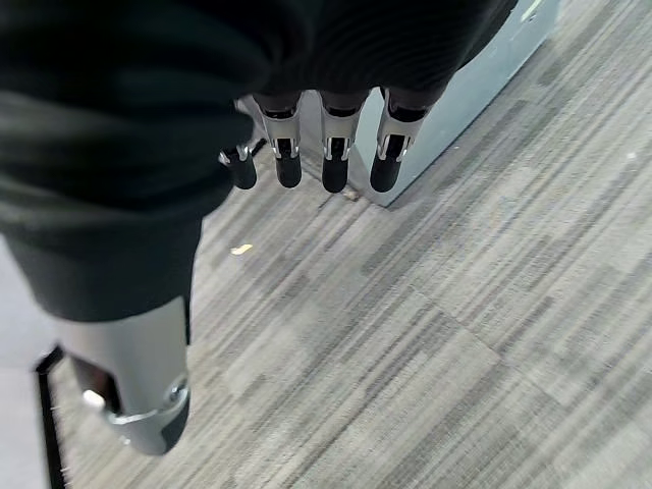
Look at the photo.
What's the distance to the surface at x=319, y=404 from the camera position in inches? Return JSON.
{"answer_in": 26.2}

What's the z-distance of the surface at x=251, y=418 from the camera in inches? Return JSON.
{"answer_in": 28.9}

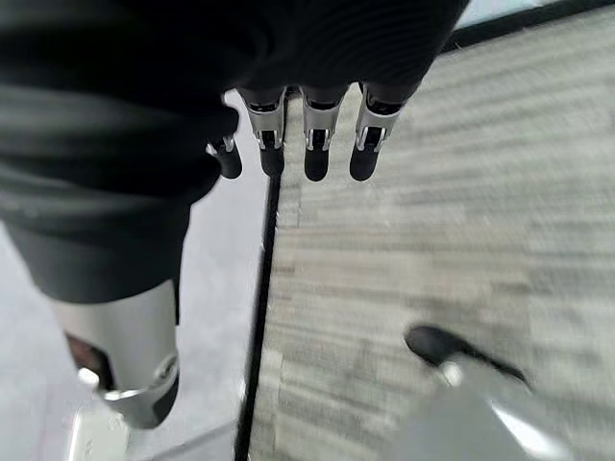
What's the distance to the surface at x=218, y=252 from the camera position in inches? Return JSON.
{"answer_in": 25.2}

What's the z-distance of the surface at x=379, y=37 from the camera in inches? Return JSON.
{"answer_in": 2.8}

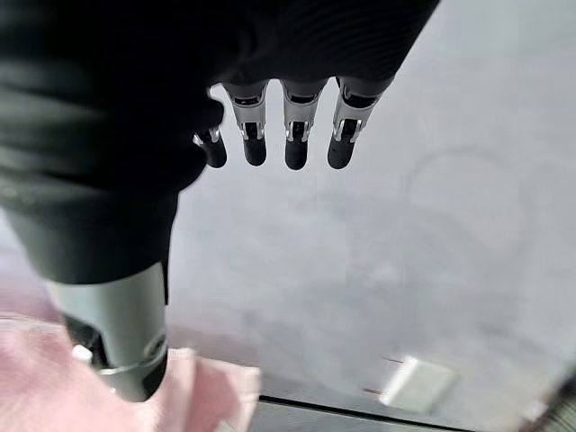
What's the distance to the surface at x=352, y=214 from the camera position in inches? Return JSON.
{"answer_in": 12.1}

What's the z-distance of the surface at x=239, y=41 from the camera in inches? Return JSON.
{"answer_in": 2.3}

